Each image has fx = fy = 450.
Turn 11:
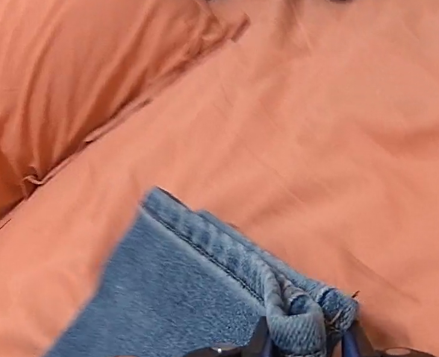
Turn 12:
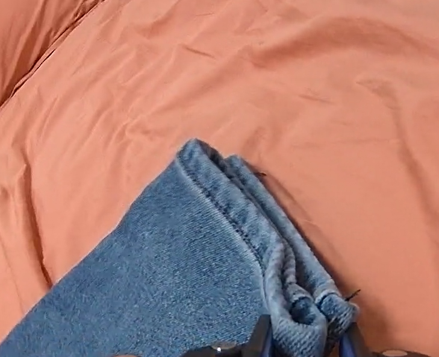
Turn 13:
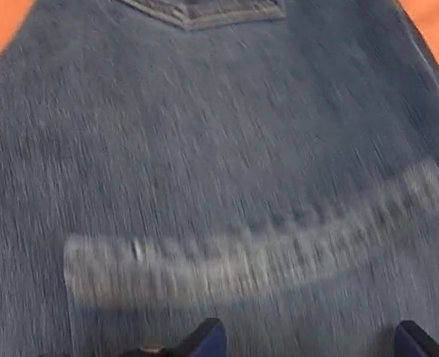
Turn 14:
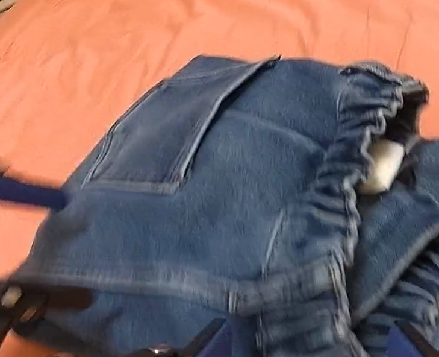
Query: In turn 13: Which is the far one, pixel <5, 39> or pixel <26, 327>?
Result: Pixel <5, 39>.
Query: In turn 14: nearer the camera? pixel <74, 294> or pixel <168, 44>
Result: Pixel <74, 294>.
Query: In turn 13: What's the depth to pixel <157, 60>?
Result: 9.6 in.
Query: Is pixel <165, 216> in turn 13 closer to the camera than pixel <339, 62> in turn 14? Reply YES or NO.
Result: YES.
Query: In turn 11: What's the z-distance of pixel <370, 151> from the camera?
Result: 10.2 in.
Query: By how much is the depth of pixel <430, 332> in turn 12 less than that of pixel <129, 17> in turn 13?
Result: 4.1 in.
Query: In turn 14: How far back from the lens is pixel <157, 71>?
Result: 21.6 in.
